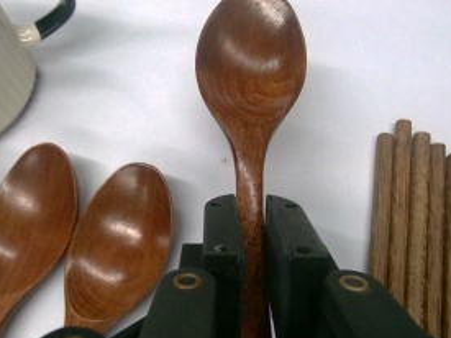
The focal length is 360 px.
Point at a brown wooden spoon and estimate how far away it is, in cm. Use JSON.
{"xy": [122, 237], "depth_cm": 14.7}
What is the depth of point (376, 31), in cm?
19.7
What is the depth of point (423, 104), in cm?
17.6
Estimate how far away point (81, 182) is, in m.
0.172
